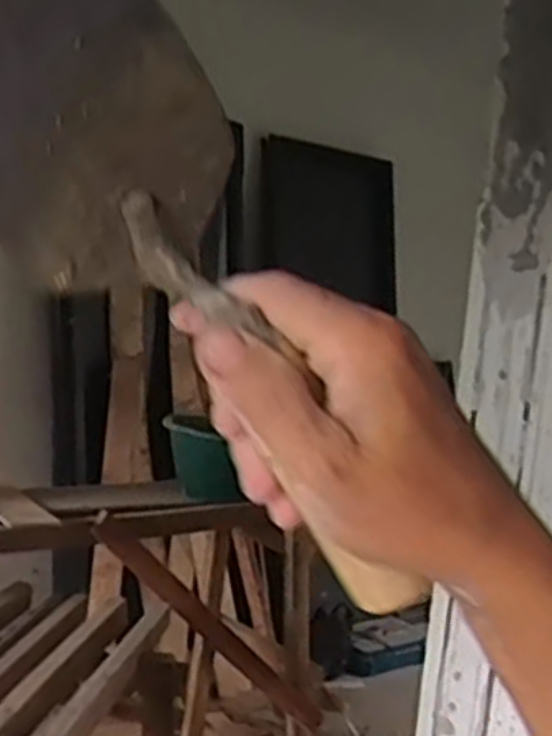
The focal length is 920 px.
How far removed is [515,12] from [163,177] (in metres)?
0.762

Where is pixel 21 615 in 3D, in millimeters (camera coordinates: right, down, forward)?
(-517, 504, 1821)

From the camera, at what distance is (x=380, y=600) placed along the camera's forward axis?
344 millimetres

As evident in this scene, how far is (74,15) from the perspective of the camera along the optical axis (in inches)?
11.53

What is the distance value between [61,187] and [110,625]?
157.4 centimetres

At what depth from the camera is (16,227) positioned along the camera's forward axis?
0.304m

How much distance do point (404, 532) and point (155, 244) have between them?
13.1 cm

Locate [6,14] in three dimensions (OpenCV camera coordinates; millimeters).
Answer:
(-80, -104, 285)

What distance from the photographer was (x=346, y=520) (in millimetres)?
288

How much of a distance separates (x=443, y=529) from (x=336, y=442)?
1.75 inches

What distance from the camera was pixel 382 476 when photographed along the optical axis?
0.927 ft

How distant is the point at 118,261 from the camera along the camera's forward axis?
32.7 cm

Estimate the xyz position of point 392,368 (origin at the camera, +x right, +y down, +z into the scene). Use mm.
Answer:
(37, 1, 292)

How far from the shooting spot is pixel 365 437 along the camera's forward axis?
28.8 cm

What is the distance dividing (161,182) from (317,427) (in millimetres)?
105

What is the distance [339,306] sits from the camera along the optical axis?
30.2 cm

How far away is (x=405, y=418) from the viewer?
0.289 metres
